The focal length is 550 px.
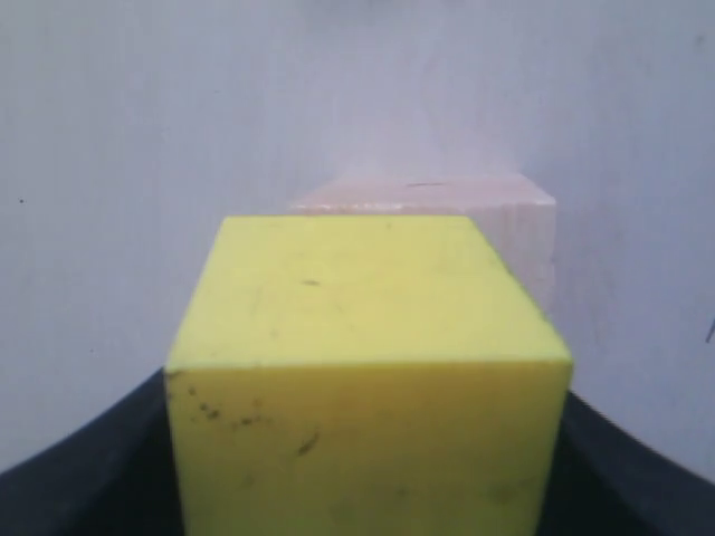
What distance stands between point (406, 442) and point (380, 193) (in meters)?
0.122

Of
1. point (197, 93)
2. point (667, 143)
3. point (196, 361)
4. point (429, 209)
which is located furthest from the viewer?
point (197, 93)

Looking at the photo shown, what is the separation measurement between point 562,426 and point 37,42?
0.857 feet

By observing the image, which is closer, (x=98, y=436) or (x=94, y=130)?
(x=98, y=436)

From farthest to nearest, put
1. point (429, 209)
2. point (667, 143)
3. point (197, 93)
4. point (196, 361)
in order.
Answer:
point (197, 93)
point (667, 143)
point (429, 209)
point (196, 361)

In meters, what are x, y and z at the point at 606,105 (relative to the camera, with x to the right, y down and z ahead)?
(0.098, -0.054, 0.216)

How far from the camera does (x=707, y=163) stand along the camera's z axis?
0.707ft

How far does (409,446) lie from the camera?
80 mm

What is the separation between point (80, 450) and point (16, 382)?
25.5cm

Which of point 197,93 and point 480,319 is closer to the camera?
point 480,319

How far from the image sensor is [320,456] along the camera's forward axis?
7.9cm

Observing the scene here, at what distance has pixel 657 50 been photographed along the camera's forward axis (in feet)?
0.687

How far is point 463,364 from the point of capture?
75 mm

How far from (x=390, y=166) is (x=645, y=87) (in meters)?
0.102

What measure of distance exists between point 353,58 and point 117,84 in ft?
0.344

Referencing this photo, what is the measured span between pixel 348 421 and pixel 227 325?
0.022 metres

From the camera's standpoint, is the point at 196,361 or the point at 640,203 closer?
the point at 196,361

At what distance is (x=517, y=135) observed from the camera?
8.80 inches

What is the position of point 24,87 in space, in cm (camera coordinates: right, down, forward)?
(-14.9, -7.0, 25.0)

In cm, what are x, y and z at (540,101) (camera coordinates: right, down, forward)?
(7.3, -5.6, 21.9)

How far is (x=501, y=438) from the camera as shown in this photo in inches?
3.14

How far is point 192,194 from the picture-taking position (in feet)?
0.818

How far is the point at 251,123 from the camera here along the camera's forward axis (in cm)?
23.8
